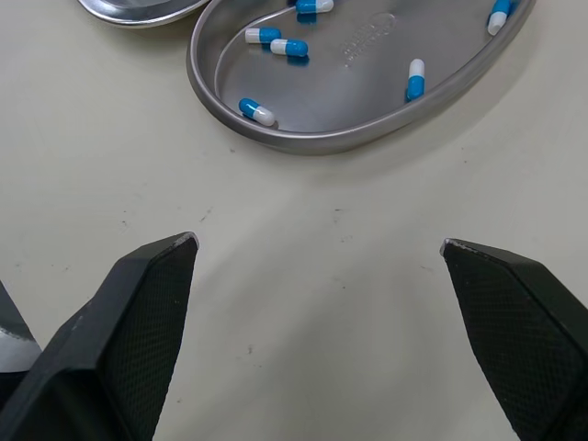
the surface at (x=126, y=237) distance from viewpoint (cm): 17
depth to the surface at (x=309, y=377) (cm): 14
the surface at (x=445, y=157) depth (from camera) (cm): 16
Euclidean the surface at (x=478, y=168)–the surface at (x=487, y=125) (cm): 2
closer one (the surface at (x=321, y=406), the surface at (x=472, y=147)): surface at (x=321, y=406)
